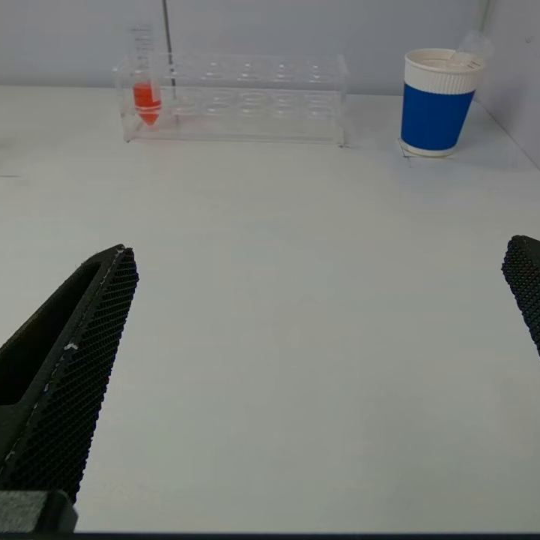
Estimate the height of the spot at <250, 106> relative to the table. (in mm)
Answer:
24
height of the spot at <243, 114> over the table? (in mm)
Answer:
19
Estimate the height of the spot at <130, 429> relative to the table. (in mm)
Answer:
0
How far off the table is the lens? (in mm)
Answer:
216
